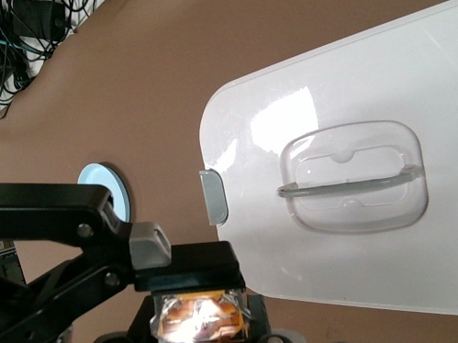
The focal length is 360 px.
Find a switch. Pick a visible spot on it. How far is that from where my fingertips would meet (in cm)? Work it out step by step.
Where the fingertips would meet: at (203, 313), depth ≈ 16.4 cm
Switch: at (200, 319), depth ≈ 12.7 cm
Forward = object depth - fingertip depth = 12.7 - 16.4 = -3.7 cm
Right of the fingertips ≈ 0.1 cm
Down from the fingertips ≈ -1.1 cm
Distance = √(forward² + right² + down²) = √((-3.7)² + 0.1² + (-1.1)²) = 3.9 cm
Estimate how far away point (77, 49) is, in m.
0.777
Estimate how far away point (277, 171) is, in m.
0.353
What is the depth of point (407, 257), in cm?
29.2
